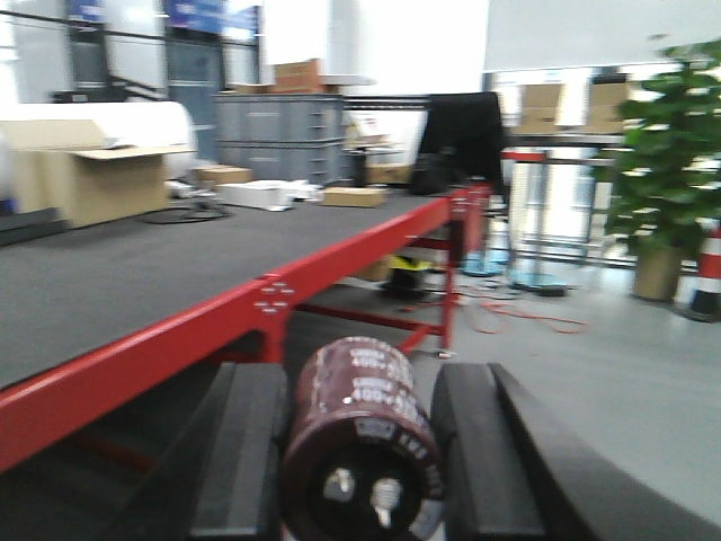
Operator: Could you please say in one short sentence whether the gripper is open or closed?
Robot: The gripper is closed around a dark brown cylinder.
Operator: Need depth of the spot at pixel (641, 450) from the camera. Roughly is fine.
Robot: 1.8 metres.
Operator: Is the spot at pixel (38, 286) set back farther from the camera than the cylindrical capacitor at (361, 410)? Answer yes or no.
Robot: Yes.
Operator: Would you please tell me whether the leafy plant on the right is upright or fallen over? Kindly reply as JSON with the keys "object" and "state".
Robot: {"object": "leafy plant", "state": "upright"}
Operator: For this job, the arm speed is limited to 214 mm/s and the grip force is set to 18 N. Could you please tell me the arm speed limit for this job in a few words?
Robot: 214 mm/s
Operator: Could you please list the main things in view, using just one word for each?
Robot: Cylinder, gripper, table, boxes, crates, plant, cone
